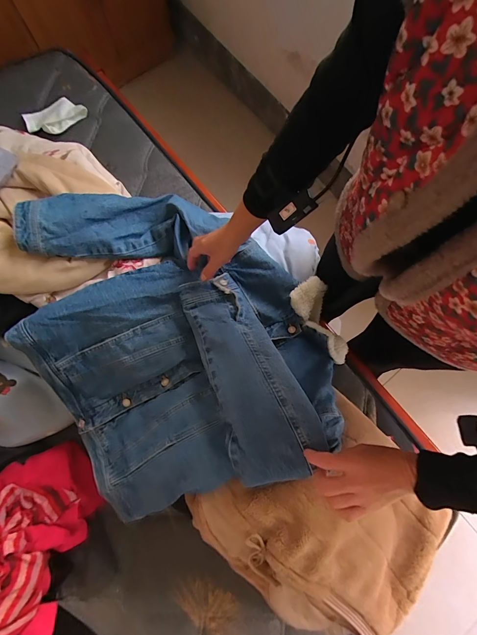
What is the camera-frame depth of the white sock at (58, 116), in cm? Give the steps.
Edge pixels: (27, 130), (84, 106)
Actual size parallel to the image plane ≈ 19.2 cm
Apparent size = √((84 − 27)² + (130 − 106)²) = 62 px
Focal length ≈ 290 px
Distance = focal length × actual size ÷ apparent size = 290 × 19.2 ÷ 62 = 89.8 cm
